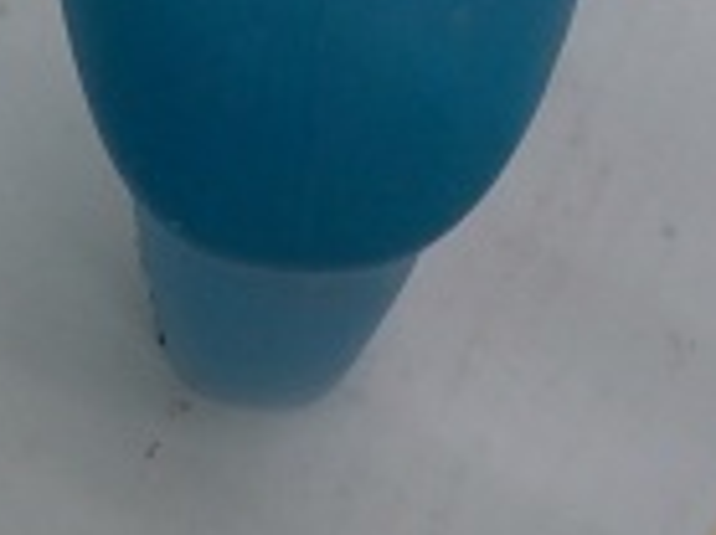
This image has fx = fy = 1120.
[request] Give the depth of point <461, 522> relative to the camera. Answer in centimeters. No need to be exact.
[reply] 25 cm
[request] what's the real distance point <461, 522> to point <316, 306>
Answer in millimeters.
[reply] 124 mm
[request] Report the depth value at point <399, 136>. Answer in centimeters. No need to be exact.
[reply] 10 cm
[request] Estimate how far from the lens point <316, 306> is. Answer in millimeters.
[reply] 145 mm
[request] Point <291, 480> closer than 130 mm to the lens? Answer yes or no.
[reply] no
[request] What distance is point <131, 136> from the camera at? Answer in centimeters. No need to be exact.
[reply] 11 cm
